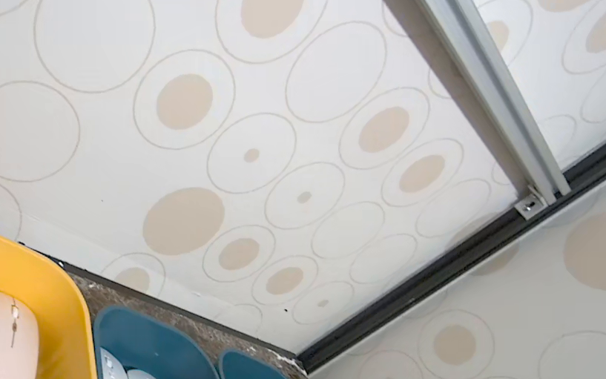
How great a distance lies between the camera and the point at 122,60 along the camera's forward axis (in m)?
0.444

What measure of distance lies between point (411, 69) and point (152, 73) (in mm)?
281

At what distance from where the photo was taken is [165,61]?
1.529ft

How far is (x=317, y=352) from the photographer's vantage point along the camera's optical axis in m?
0.925

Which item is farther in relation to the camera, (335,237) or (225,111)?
(335,237)

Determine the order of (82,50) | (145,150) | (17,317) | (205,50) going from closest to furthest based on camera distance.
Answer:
(17,317)
(82,50)
(205,50)
(145,150)

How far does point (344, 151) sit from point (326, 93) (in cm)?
9.0

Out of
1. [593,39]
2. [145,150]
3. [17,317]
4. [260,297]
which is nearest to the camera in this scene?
[17,317]

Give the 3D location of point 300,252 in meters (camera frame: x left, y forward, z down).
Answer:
(0.008, 0.741, 0.086)

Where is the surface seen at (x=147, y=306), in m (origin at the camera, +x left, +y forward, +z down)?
(0.193, 0.599, 0.137)

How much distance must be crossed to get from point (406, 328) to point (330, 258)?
8.21 inches

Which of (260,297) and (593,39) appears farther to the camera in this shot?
(260,297)

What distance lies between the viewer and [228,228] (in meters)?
0.644

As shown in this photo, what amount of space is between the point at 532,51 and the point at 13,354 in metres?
0.613

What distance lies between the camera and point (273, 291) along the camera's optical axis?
2.537 feet

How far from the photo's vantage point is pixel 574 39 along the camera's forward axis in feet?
2.238

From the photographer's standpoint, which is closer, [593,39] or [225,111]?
[225,111]

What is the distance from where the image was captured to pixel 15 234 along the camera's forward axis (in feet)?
1.609

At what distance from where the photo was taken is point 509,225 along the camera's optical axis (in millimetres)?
864

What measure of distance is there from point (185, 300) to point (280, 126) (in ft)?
0.907

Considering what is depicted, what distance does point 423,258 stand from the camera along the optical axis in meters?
0.881

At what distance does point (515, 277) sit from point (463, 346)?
0.119 metres

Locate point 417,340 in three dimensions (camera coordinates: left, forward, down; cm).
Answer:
(-17.5, 88.0, 23.3)
